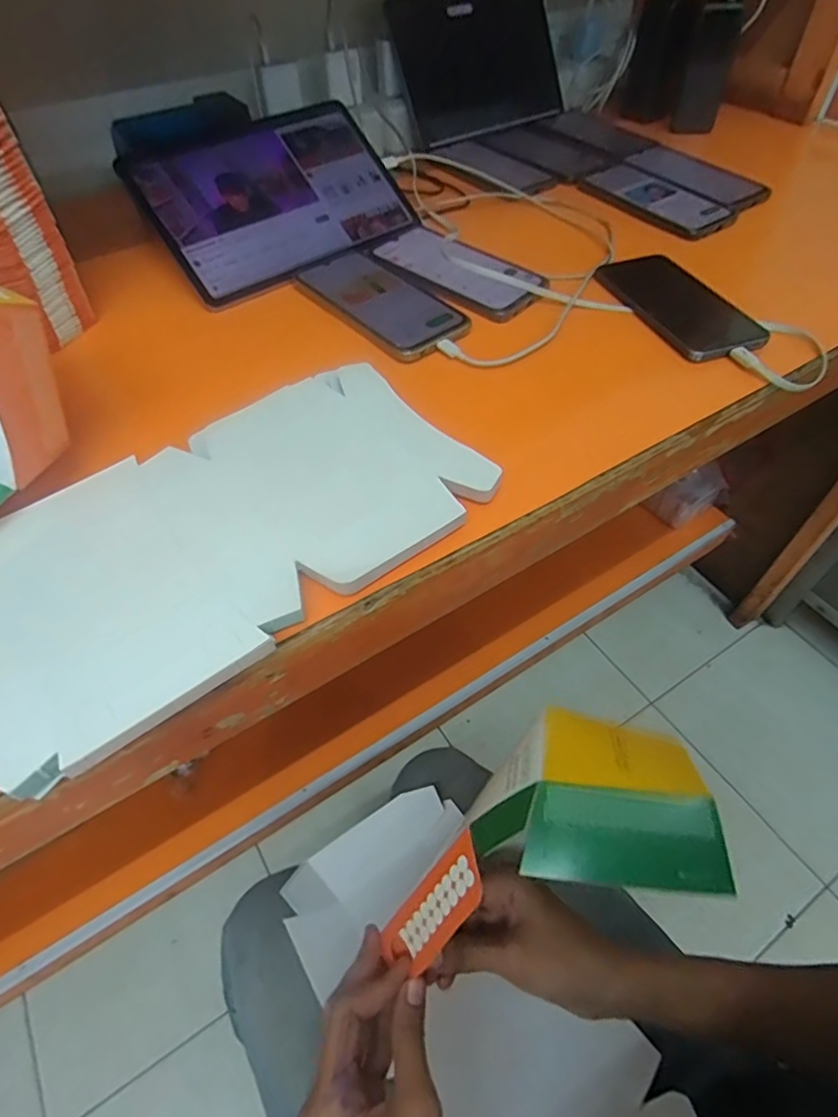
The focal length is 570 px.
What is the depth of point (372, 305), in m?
0.51
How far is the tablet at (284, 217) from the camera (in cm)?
56.5
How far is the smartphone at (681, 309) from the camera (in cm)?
52.3
